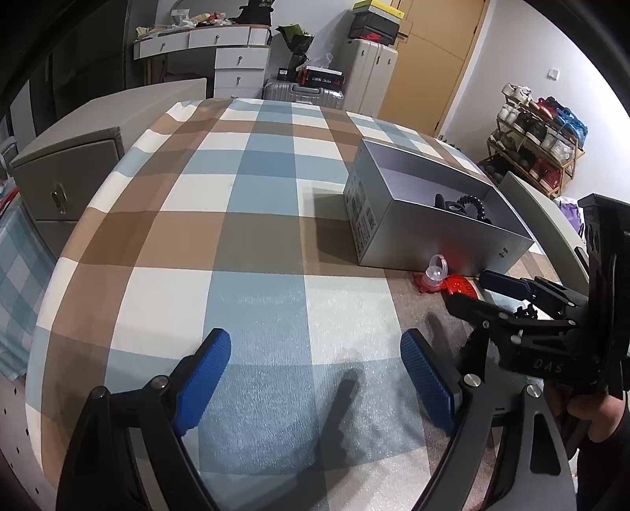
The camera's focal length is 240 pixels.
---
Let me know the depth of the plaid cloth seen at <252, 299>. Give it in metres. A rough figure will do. 0.15
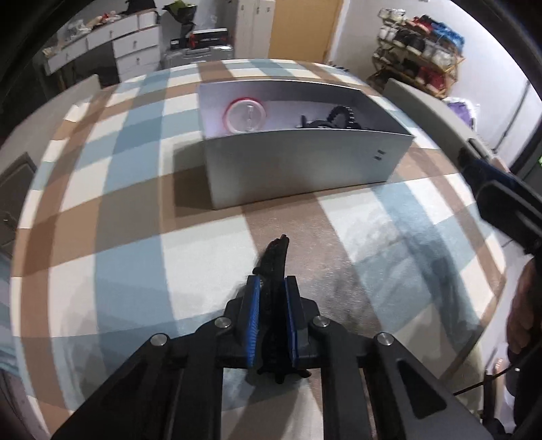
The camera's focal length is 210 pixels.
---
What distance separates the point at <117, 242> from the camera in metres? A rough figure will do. 0.13
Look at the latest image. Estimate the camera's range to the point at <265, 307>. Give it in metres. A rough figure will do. 0.11
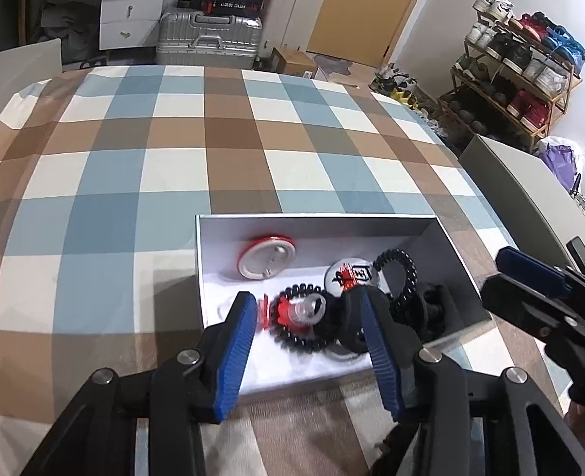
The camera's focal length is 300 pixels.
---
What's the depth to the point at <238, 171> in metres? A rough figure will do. 0.28
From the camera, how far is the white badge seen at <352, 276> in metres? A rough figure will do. 0.22
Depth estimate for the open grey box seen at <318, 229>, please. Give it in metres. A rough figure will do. 0.19
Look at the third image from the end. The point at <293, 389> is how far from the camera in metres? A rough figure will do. 0.12
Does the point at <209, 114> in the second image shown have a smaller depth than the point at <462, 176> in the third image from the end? yes
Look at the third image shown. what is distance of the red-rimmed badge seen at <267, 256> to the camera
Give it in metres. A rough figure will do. 0.20
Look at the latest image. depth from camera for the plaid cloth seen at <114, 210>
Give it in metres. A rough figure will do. 0.22
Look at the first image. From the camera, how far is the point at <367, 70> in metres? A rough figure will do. 1.15
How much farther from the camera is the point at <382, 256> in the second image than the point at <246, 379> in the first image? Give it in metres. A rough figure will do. 0.03
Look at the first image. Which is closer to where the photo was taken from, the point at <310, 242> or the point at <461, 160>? point at <310, 242>
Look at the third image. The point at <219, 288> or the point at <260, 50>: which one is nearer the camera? point at <219, 288>
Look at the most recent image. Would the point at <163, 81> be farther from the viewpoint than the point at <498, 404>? yes
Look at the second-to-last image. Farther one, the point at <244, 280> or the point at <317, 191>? point at <317, 191>
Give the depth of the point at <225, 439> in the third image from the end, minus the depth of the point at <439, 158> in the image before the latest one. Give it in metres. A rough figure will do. -0.17
